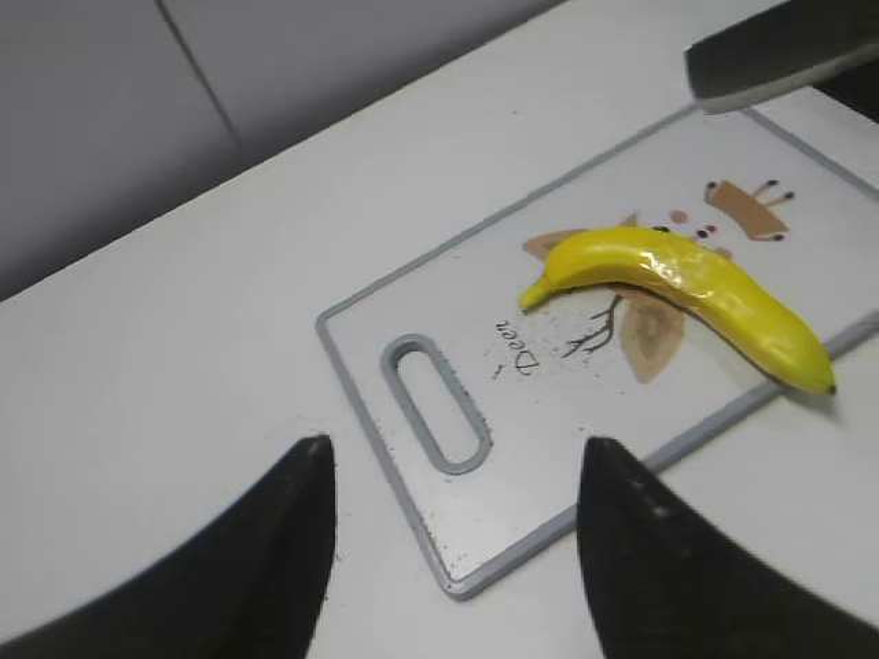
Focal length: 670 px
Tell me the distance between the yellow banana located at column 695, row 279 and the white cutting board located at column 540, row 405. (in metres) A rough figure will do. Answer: 0.12 m
